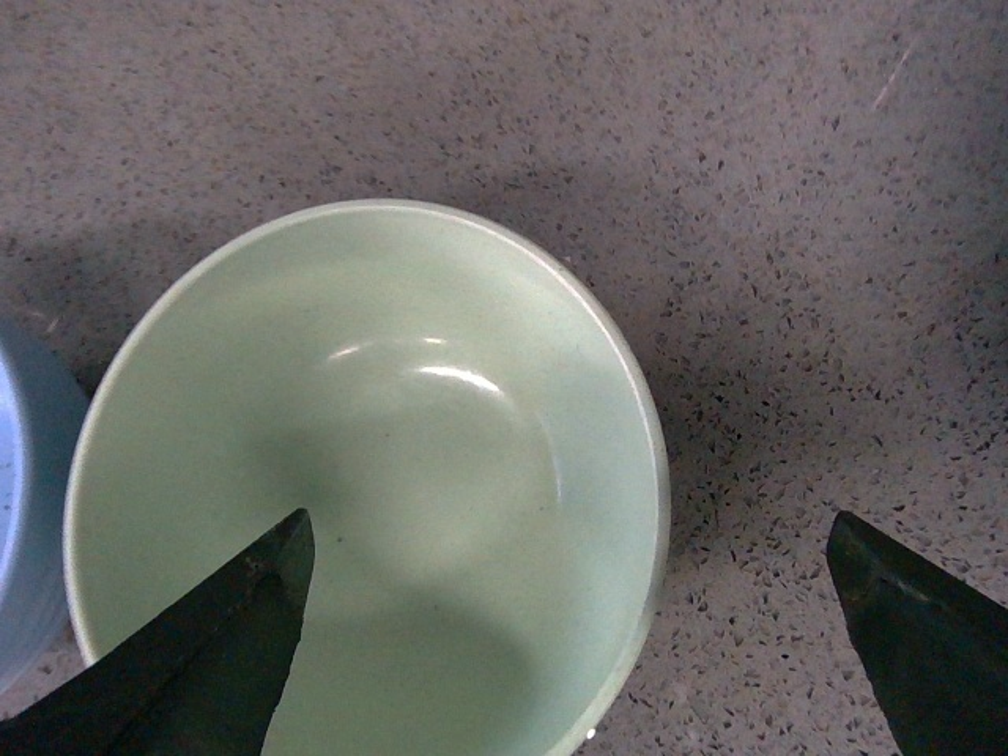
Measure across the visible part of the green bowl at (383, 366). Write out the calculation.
True size ≈ 12.2 cm
Edges: (71, 478), (667, 478)
Size in pixels = 667 - 71 = 596 px
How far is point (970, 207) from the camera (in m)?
0.172
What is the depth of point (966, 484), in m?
0.159
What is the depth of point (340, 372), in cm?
18.0
